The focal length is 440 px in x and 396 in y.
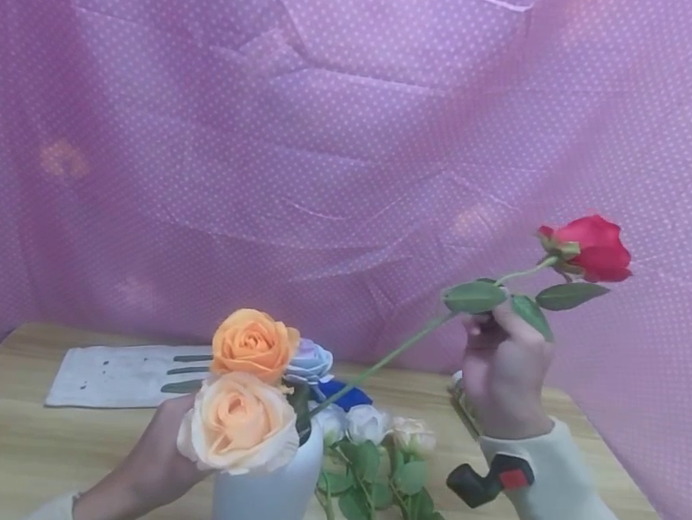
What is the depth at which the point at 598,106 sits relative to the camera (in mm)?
611

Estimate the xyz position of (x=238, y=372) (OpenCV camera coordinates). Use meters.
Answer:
(-0.075, 0.087, 0.302)

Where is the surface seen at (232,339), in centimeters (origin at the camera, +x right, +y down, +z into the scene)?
(-8.4, 6.5, 31.8)

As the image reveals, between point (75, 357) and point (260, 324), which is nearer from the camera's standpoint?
point (260, 324)

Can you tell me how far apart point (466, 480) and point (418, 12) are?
0.51 metres

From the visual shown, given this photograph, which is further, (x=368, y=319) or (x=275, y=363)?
(x=368, y=319)

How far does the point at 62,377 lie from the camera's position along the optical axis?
63.2 cm

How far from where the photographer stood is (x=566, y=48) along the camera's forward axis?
56.7 centimetres

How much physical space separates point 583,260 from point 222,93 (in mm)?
419

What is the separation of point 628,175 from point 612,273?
1.112ft

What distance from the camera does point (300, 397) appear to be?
37.9 centimetres

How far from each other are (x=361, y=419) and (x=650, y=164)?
566 millimetres

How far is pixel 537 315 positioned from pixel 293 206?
1.015ft

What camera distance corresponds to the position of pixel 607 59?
579mm

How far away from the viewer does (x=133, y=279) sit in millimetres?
652

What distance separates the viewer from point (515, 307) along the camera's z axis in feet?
1.41

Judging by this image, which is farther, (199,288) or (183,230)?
(199,288)

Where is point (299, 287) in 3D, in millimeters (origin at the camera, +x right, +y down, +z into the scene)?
(-71, 46, 661)

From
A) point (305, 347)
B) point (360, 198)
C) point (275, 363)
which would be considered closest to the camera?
point (275, 363)

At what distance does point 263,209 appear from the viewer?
0.57 m

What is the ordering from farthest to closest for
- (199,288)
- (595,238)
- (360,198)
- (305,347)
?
(199,288) → (360,198) → (595,238) → (305,347)

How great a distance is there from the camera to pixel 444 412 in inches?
27.58

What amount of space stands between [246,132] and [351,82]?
0.14 meters
